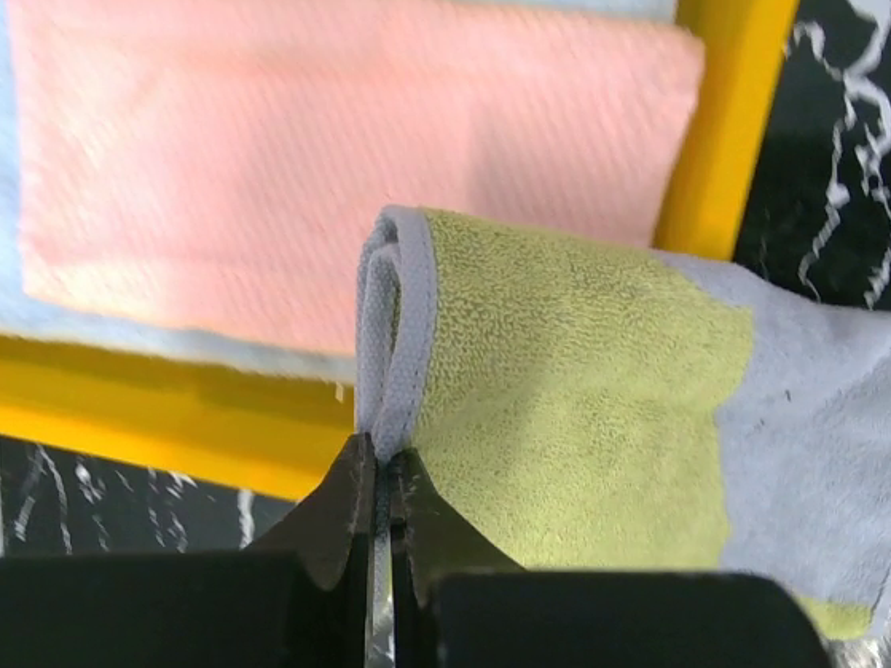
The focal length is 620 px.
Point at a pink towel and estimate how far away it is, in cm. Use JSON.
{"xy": [220, 136], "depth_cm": 24.1}
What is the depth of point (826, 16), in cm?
22.7
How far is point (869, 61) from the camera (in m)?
0.227
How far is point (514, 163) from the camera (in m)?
0.215
